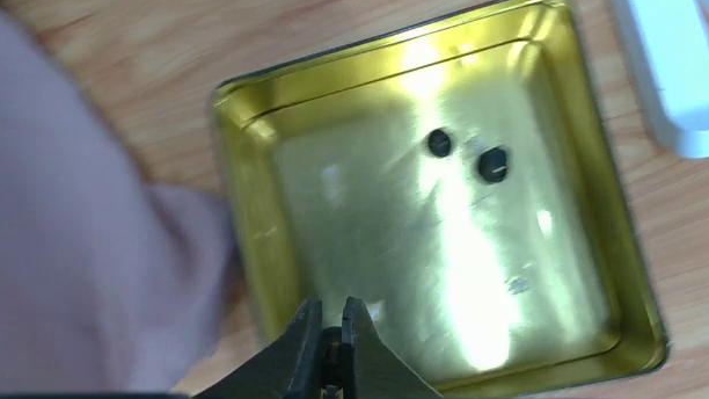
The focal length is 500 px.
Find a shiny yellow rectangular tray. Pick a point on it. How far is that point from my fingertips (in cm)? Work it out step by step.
Where the fingertips would meet: at (335, 311), depth ≈ 14.9 cm
Shiny yellow rectangular tray: at (423, 183), depth ≈ 26.7 cm
Ahead = object depth - fingertip depth = 26.7 - 14.9 = 11.8 cm
Right of the fingertips ≈ 4.2 cm
Down from the fingertips ≈ -5.2 cm
Distance = sqrt(ahead^2 + right^2 + down^2) = sqrt(11.8^2 + 4.2^2 + (-5.2)^2) = 13.6 cm
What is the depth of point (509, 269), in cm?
25.9
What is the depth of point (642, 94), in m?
0.25
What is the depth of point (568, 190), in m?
0.26
